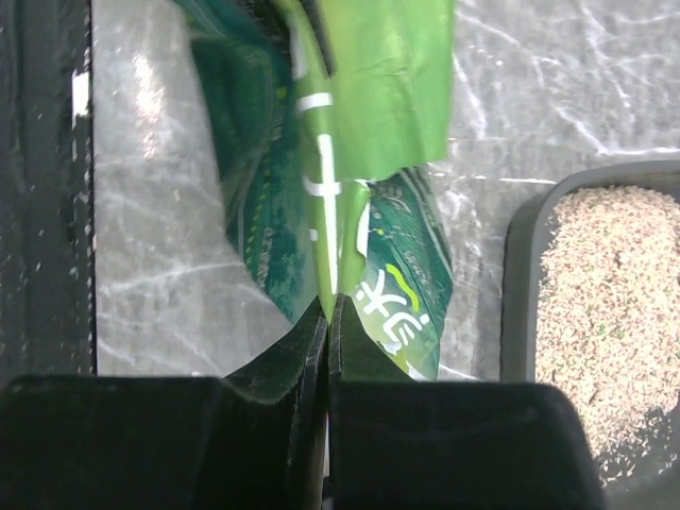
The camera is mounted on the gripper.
what is distance of the spot at pixel (574, 299) to the camera
Roughly is fine. Answer in a sentence.
Answer:
Relative to the camera, the spot at pixel (574, 299) sits at a depth of 40 centimeters.
Find the distance between the spot at pixel (406, 268) and the camera. Roughly is fine. Answer in a sentence.
Answer:
Looking through the camera, the spot at pixel (406, 268) is about 18 centimeters away.
How distant is the spot at pixel (208, 439) from the spot at pixel (406, 268)? Roughly is fine. Answer in a sentence.
Answer:
The actual distance between the spot at pixel (406, 268) and the spot at pixel (208, 439) is close to 15 centimeters.
Find the real distance, not the image one, between the spot at pixel (124, 19) and the spot at pixel (454, 170). Roughly is fine. Answer in a sentence.
Answer:
The 3D distance between the spot at pixel (124, 19) and the spot at pixel (454, 170) comes to 28 centimeters.
What's the depth to the spot at pixel (454, 170)? Roughly is fine. Answer in a sentence.
Answer:
The spot at pixel (454, 170) has a depth from the camera of 37 centimeters.
